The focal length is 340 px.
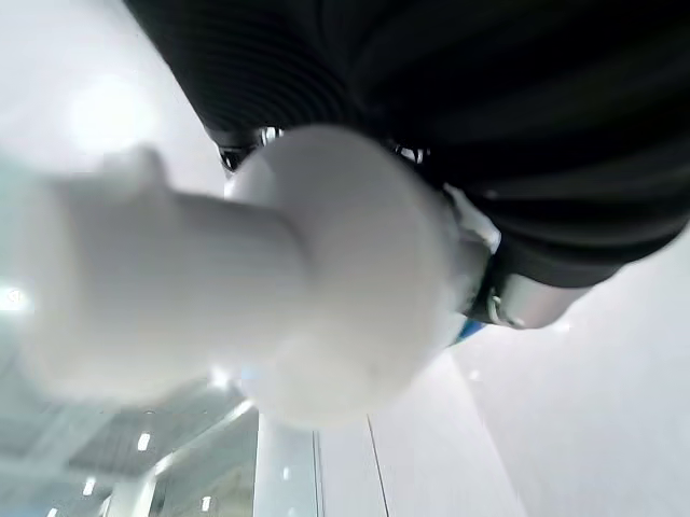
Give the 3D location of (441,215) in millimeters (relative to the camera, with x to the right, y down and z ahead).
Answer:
(21, -15, 80)

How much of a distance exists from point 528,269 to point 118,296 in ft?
0.288

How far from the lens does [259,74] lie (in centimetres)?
6.6

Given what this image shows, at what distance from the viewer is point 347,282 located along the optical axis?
2.93 inches

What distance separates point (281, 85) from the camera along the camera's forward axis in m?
0.067

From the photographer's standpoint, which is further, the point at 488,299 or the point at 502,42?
the point at 488,299

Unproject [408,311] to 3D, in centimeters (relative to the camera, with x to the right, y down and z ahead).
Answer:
(1.3, 0.8, 7.6)

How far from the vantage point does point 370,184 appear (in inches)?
2.81

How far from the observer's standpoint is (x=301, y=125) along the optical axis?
75 millimetres

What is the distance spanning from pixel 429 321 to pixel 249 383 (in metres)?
0.044

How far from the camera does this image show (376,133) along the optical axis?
7.1 cm

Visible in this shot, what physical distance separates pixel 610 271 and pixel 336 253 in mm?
64

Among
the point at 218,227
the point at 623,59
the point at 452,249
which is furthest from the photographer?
the point at 452,249

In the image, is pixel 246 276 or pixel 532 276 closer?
pixel 246 276

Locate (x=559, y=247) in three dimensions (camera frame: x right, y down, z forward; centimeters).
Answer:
(4.3, -0.7, 7.1)

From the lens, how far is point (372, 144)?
0.070m

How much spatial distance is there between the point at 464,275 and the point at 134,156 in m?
0.081

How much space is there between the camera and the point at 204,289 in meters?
0.060

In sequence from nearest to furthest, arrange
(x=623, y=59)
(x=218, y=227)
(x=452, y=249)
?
(x=623, y=59)
(x=218, y=227)
(x=452, y=249)

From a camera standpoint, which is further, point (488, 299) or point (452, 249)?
point (488, 299)

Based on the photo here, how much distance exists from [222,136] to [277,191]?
0.027 meters

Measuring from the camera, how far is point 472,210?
3.54 inches
